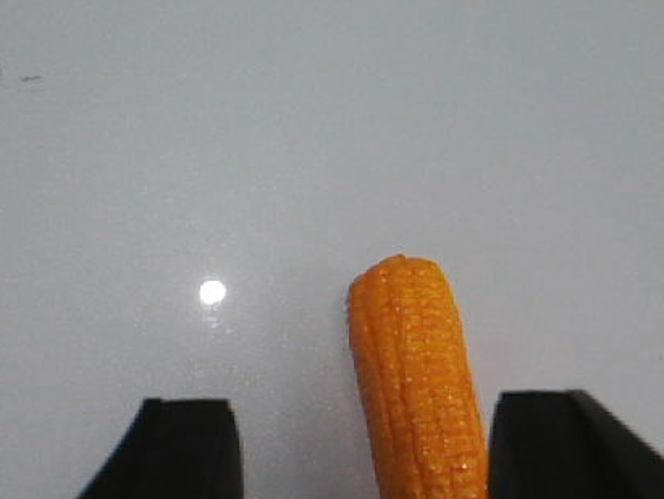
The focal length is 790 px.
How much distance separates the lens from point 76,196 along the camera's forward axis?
39.1 cm

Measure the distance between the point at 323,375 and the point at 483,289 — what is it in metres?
0.081

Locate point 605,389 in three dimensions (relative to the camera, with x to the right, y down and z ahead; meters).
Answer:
(0.112, 0.057, 0.325)

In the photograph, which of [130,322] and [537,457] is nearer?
[537,457]

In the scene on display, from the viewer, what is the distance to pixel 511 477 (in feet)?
0.326

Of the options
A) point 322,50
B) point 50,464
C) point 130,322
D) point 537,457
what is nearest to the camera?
point 537,457

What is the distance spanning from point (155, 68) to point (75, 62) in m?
0.046

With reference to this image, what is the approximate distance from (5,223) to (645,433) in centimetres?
29.9

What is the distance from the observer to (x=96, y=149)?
0.408 meters

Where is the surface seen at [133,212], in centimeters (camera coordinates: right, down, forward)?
(-9.5, -1.8, 38.4)

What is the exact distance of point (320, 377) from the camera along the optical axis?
33.3 centimetres

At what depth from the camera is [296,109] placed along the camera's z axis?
1.377ft

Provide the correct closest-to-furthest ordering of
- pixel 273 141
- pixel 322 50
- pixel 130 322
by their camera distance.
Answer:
1. pixel 130 322
2. pixel 273 141
3. pixel 322 50

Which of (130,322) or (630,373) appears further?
(130,322)

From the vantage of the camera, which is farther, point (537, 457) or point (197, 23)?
point (197, 23)

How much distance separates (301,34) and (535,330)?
0.219 metres

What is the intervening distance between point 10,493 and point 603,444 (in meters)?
0.274

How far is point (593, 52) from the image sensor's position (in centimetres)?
43.5

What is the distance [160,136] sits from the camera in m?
0.412

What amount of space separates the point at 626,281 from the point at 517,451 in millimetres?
276

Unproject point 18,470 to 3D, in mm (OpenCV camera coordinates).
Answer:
(-122, 86, 316)

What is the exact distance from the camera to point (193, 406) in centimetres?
10.7

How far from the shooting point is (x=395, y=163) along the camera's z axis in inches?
15.59
